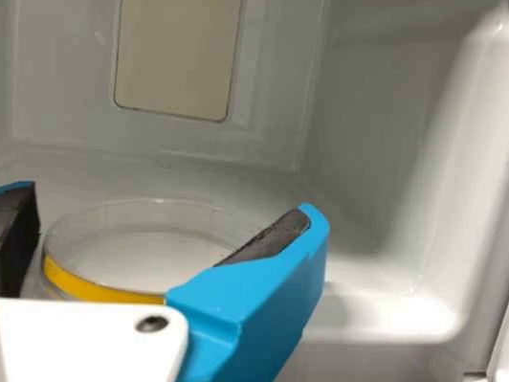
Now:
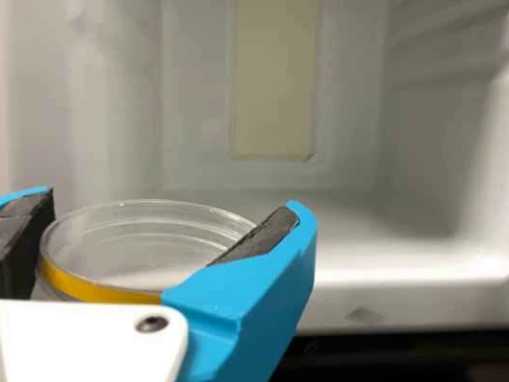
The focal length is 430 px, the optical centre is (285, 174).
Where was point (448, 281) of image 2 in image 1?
[361, 338]
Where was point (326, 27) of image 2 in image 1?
out of view
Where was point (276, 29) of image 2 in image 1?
out of view
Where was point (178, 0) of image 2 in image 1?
out of view
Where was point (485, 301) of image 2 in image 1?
[411, 368]
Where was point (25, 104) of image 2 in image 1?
out of view
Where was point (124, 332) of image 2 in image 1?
on the gripper
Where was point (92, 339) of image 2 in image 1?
on the gripper
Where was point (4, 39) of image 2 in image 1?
out of view
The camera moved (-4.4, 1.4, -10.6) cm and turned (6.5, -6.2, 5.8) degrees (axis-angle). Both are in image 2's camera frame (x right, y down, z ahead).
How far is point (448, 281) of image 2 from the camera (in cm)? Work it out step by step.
Same point in image 1: (361, 338)
Lens distortion: small
Corrected for the turn = (361, 338) rotated by (-6.5, 6.2, -5.8) degrees = (436, 390)
Disparity in y = 390 - 281 = 109 px
Pixels from centre = 390 - 174 = 216 px
Depth = (focal length * move down - pixels from centre * move ahead) / disparity = (430 * 1.4 - 216 * (-10.6)) / 109 = (602 - (-2289.6)) / 109 = 2891.6 / 109 = 26.5 cm
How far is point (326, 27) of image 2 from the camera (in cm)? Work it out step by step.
Same point in image 1: out of view, so can't triangulate
Depth by eye: about 47.0 cm
